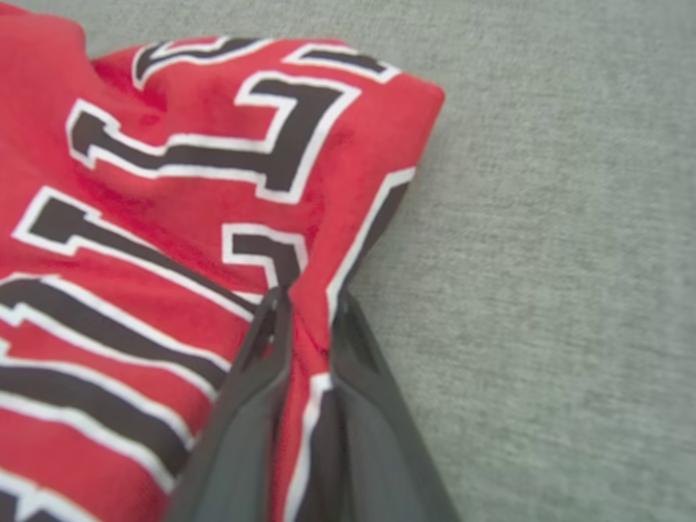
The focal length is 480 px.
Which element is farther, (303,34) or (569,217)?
(303,34)

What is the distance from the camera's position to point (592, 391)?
8.5 cm

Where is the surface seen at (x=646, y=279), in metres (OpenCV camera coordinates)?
(0.055, 0.003, 0.094)

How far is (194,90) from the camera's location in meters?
0.101

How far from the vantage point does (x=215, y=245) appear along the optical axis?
10.3 cm

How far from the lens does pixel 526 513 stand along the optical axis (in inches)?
3.01

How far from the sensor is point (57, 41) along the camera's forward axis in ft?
0.370

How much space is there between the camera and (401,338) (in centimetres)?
8.9

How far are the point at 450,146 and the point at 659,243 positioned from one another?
0.146 ft

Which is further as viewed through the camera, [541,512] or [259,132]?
[259,132]

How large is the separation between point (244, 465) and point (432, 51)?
109mm

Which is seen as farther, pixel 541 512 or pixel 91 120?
pixel 91 120

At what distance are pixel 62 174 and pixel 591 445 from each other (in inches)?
4.75

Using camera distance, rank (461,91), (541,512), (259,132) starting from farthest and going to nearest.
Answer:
1. (461,91)
2. (259,132)
3. (541,512)

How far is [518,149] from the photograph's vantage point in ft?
0.357

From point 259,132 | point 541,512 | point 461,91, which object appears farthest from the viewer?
point 461,91

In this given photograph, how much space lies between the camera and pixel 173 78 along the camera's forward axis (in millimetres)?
105

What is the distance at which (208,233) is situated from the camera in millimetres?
103

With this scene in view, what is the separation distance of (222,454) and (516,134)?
0.090 meters

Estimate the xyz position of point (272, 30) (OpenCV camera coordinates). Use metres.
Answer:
(-0.021, -0.065, 0.132)

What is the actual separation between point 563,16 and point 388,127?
0.236 feet

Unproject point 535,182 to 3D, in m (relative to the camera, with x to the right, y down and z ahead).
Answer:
(0.039, -0.017, 0.105)
